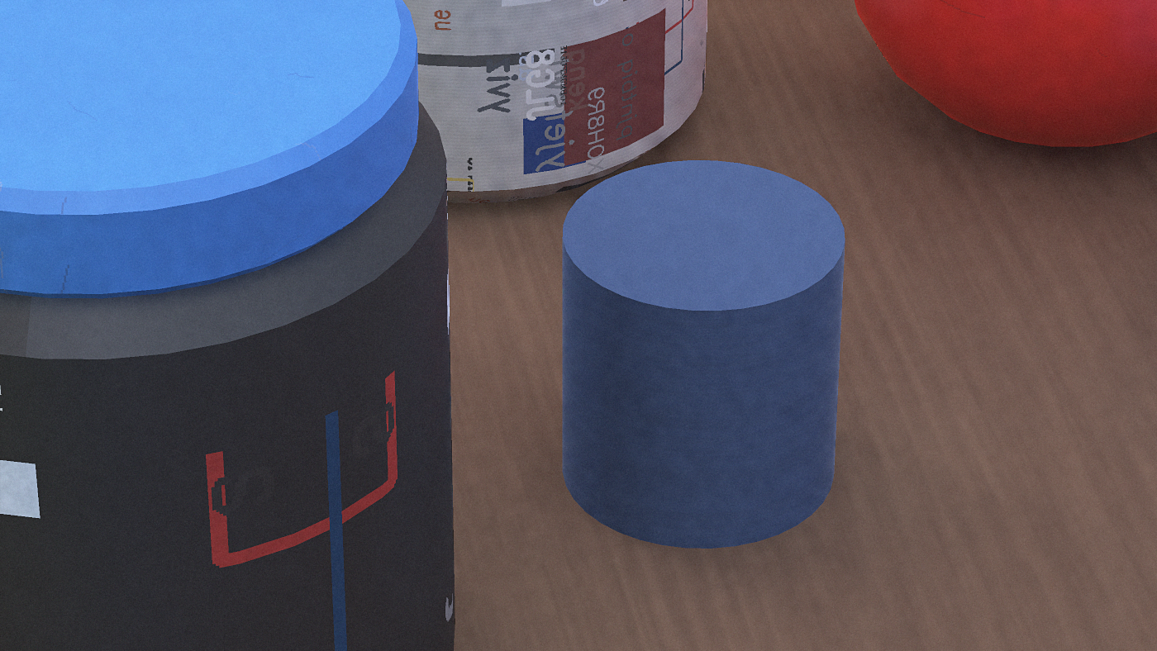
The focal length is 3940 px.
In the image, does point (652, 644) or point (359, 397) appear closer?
point (359, 397)

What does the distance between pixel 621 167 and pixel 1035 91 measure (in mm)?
71

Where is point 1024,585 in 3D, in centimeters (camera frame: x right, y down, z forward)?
(6.4, 3.7, 56.2)

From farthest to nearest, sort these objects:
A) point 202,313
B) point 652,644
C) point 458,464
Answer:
1. point 458,464
2. point 652,644
3. point 202,313

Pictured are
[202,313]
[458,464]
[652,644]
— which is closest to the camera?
[202,313]

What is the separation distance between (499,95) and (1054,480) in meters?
0.11

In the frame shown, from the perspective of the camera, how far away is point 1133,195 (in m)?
0.65

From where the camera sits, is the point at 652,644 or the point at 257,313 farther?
the point at 652,644

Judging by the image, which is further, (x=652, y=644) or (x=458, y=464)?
(x=458, y=464)

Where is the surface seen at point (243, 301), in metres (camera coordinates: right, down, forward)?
(-0.040, -0.003, 0.471)

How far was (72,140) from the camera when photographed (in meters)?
0.47

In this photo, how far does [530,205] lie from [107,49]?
16.9 cm

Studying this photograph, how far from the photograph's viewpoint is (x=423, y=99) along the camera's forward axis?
0.63m

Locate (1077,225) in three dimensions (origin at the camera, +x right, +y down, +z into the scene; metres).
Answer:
(0.081, -0.016, 0.643)

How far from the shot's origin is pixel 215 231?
46.4 centimetres

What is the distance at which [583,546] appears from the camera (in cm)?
57.0

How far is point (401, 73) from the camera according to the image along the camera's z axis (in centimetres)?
48.4

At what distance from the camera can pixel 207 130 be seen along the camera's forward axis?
18.53 inches

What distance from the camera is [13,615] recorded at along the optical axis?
1.602 ft

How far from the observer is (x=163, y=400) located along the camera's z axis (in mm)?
470

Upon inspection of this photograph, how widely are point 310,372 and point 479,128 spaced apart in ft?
0.53

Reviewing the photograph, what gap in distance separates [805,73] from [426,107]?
8.3 centimetres

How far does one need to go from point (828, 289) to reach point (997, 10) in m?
0.09
